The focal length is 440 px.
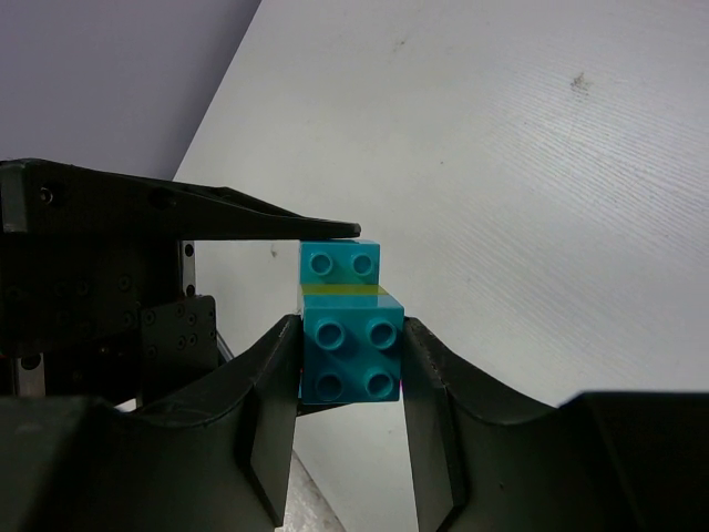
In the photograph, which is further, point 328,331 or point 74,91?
point 74,91

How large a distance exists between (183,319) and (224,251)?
1.325ft

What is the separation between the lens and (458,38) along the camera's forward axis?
0.41 meters

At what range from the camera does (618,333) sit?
0.986 feet

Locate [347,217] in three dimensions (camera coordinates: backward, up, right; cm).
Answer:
(-46.6, 5.0, -0.4)

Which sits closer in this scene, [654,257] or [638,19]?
[654,257]

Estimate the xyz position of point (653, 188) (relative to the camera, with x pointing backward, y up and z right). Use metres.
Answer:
(-0.300, 0.052, 0.211)

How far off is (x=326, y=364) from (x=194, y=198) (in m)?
0.08

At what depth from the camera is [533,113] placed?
0.36 meters

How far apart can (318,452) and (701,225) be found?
377mm

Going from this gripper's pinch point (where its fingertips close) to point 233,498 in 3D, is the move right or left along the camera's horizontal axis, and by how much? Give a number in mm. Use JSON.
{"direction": "left", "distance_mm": 18}

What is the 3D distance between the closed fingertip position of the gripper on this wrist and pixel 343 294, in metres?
0.01

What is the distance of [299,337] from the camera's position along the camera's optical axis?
136 millimetres

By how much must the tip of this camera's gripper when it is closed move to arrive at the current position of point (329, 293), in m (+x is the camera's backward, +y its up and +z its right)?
(-0.004, 0.011, -0.007)

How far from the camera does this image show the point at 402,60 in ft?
1.48

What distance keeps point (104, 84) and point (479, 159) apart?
0.53 metres

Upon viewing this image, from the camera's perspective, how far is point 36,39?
529 mm

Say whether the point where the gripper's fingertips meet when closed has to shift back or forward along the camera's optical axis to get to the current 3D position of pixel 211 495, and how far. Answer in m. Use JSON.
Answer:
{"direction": "back", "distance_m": 0.088}

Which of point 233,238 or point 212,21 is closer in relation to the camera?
point 233,238

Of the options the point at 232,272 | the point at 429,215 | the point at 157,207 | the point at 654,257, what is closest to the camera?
the point at 157,207

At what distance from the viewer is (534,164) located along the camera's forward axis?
353 mm

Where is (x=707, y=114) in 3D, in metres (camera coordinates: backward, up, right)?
(-0.288, 0.100, 0.238)

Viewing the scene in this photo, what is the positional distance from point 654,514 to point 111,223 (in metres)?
0.16

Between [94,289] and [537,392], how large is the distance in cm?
30.2

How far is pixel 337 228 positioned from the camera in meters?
0.18

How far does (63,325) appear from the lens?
0.482 ft

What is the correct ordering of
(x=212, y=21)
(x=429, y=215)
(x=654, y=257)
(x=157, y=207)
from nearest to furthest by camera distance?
1. (x=157, y=207)
2. (x=654, y=257)
3. (x=429, y=215)
4. (x=212, y=21)
